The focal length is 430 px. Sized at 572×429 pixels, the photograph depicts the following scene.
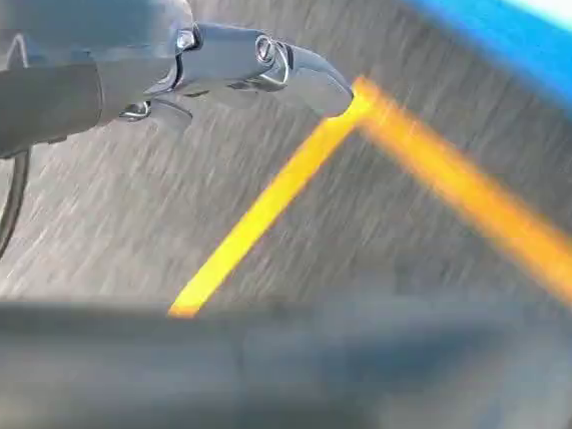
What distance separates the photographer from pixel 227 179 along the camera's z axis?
27.32 inches

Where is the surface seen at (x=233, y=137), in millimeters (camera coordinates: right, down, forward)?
(-86, -124, 691)

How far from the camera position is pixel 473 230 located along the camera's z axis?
0.576 metres

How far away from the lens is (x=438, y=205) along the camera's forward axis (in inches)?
23.36

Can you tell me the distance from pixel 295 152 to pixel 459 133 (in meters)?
0.225

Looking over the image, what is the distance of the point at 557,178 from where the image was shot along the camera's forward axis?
542 mm

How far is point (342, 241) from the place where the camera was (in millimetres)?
643

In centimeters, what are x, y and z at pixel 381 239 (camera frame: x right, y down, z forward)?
(13.2, 3.4, 62.2)

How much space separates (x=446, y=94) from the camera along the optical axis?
1.948ft

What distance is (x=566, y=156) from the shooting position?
0.539 m

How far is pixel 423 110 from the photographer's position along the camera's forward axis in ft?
1.982

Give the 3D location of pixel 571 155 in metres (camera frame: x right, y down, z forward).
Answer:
(0.337, -0.070, 0.537)

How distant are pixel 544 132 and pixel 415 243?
20.4 cm

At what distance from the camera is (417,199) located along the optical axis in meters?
0.605
